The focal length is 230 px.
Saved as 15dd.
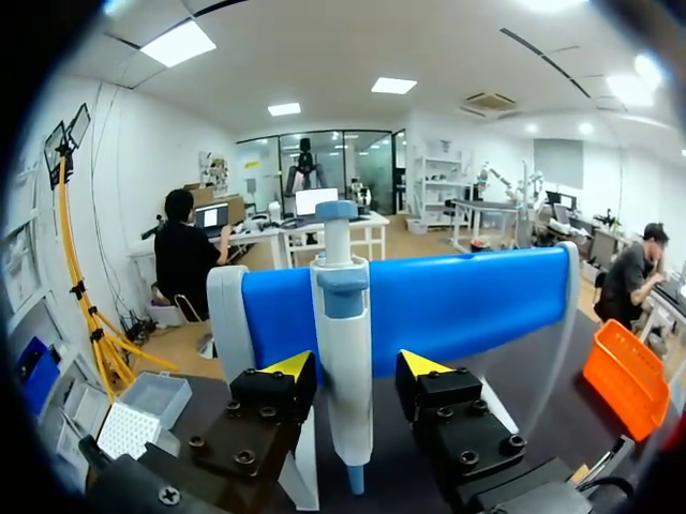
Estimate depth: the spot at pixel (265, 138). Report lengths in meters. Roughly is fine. 4.7
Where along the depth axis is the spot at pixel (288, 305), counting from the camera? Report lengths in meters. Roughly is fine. 0.1
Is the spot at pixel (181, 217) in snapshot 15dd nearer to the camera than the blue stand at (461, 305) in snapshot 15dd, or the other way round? blue stand at (461, 305) in snapshot 15dd
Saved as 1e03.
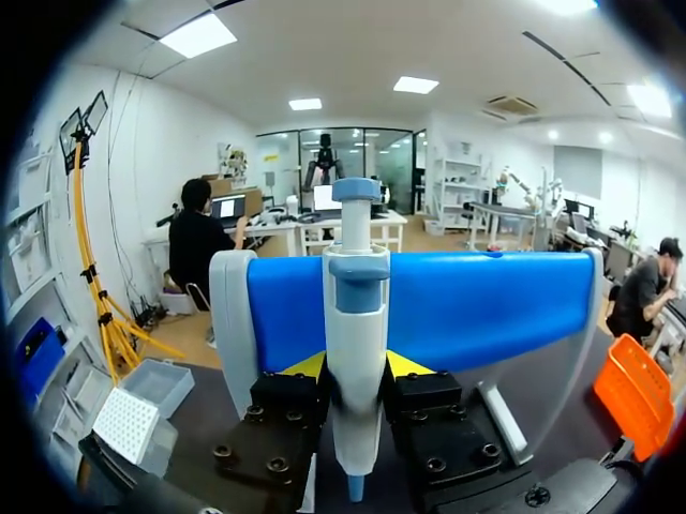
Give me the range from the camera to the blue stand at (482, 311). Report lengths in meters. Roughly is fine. 0.1
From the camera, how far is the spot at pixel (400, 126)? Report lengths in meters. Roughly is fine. 4.8
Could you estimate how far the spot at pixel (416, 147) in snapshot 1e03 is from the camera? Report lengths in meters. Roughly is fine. 5.0
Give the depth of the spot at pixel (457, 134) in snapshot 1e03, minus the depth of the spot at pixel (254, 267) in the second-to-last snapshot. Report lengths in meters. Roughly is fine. 0.8
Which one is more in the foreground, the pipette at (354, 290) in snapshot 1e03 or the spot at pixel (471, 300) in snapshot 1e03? pipette at (354, 290) in snapshot 1e03
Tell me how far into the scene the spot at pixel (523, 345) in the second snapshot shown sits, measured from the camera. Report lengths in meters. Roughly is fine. 0.1
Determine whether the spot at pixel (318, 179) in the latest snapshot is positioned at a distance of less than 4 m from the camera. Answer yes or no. Yes.
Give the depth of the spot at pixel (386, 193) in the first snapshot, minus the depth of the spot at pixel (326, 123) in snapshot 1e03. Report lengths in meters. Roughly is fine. 0.9
